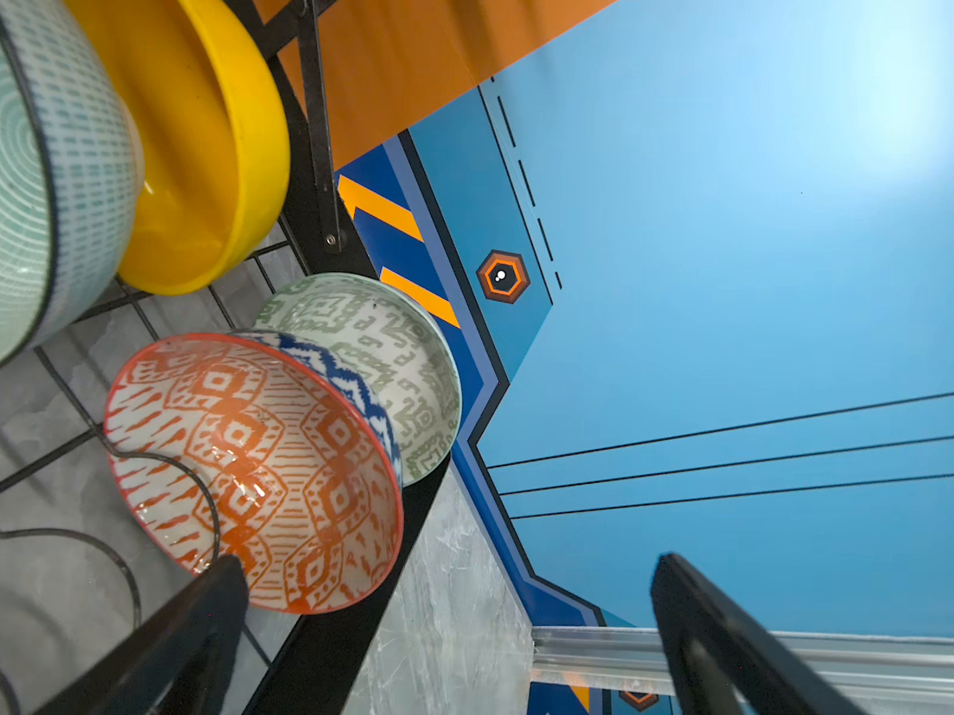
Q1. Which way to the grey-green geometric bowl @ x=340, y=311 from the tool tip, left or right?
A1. left

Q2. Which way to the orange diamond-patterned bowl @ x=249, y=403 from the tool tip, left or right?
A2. left

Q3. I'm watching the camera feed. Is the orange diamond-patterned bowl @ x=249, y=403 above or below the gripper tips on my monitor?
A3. above

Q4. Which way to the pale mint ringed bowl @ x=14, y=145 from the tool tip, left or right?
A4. left

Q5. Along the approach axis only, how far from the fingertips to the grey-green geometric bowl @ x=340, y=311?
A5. 0.161 m

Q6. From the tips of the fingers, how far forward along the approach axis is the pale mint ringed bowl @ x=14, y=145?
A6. 0.079 m

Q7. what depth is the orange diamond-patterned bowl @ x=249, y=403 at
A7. 0.187 m

